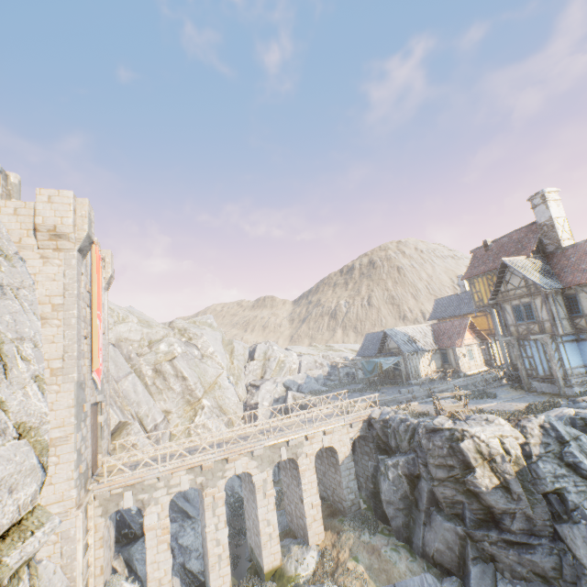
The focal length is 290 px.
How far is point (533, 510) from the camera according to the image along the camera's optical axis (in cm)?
1311

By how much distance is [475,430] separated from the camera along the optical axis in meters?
14.9

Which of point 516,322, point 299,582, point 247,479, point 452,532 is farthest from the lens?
point 516,322

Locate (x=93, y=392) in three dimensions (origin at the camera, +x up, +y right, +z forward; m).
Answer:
(-5.62, -11.43, 16.73)

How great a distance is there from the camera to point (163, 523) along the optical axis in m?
15.7

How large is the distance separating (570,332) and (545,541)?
1308 cm

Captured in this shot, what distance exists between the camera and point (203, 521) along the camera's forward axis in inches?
706

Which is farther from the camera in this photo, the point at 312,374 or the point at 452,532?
the point at 312,374

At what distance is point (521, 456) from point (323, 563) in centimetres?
1255

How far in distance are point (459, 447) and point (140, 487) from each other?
16810 mm

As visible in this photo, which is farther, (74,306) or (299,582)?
(299,582)

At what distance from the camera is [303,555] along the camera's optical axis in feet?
57.1

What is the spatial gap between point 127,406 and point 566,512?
28724 millimetres

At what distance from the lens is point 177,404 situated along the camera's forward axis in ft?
102

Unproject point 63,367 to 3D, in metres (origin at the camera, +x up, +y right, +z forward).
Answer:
(-3.42, -10.64, 13.59)

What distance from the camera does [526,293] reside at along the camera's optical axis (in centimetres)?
2148

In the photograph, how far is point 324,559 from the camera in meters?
17.2

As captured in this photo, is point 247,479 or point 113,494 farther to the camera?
point 247,479

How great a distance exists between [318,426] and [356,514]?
21.0 feet

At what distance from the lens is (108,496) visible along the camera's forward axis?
15.0 metres

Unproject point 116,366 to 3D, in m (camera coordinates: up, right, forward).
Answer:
(-6.63, -16.04, 26.67)

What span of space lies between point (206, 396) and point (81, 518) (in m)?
20.9

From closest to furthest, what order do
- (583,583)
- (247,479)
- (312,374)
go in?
(583,583) < (247,479) < (312,374)
